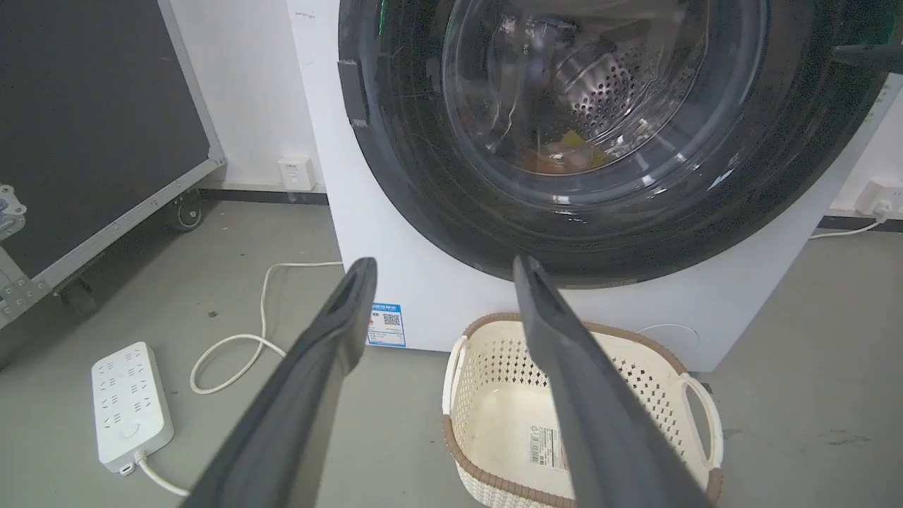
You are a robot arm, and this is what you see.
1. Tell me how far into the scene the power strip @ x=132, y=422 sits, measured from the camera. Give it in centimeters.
About 53.3 centimeters.
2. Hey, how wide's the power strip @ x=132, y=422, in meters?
About 0.116 meters.
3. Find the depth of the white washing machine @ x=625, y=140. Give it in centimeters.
About 40.6 centimeters.
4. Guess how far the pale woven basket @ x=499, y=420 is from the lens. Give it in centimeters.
About 54.9 centimeters.
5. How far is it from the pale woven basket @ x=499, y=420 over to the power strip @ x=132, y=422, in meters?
About 0.594 meters.
